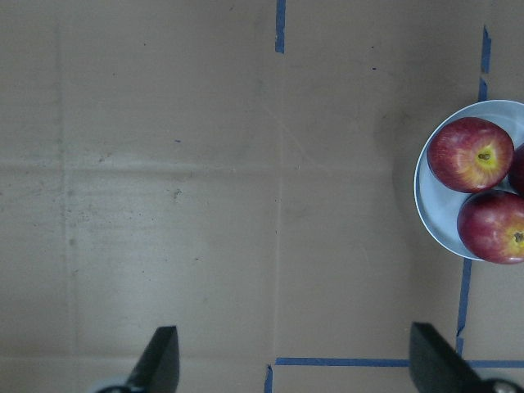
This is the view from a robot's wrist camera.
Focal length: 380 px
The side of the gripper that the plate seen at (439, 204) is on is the right.
